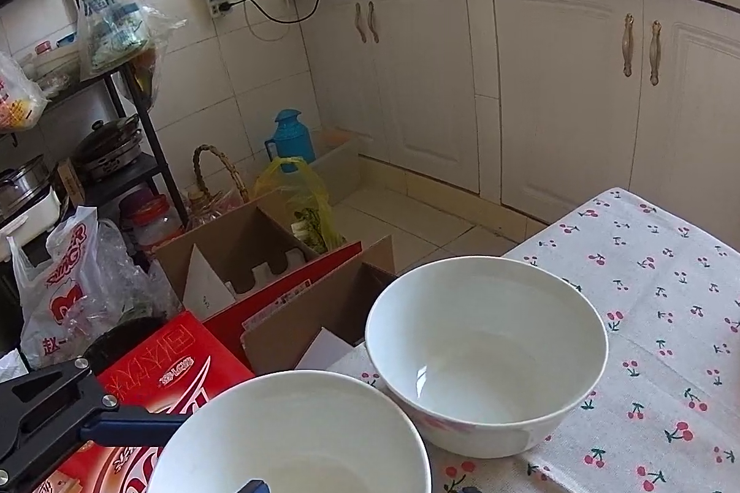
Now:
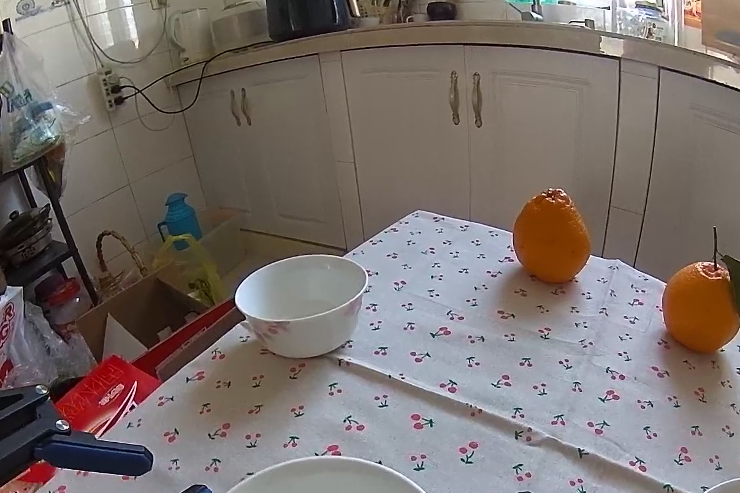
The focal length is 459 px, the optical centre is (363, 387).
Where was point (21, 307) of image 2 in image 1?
[95, 229]
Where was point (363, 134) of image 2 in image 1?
[512, 68]
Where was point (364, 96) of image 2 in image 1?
[517, 25]
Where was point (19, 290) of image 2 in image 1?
[92, 211]
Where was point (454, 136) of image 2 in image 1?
[623, 90]
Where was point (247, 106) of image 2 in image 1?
[375, 22]
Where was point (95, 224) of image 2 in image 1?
[192, 137]
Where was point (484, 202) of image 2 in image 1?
[648, 172]
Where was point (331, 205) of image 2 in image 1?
[467, 143]
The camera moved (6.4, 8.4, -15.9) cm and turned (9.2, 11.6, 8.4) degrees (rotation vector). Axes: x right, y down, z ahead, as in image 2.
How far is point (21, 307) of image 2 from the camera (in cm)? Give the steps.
In image 1: (95, 229)
Lens distortion: too large to triangulate
Depth ≈ 91.5 cm
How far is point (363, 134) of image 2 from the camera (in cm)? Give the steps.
In image 1: (512, 68)
Lens distortion: too large to triangulate
Depth ≈ 117.6 cm
